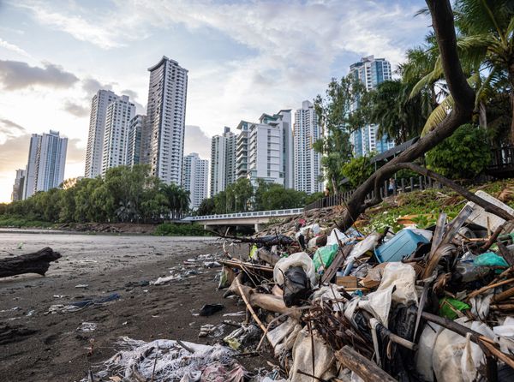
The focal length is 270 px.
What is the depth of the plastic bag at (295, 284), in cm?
237.7
